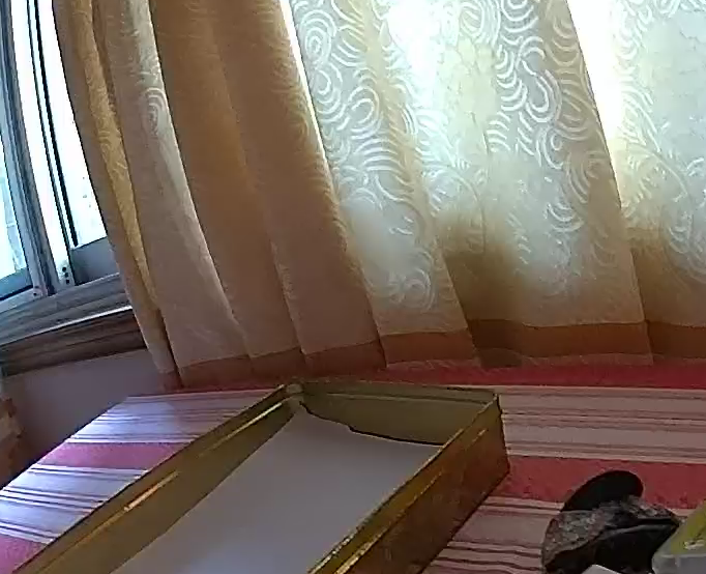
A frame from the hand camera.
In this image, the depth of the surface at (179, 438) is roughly 24.1 inches.
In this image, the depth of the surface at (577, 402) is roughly 18.6 inches.
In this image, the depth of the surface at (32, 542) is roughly 18.6 inches.
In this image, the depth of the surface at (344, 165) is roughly 22.4 inches.
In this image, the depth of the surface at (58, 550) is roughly 13.6 inches.
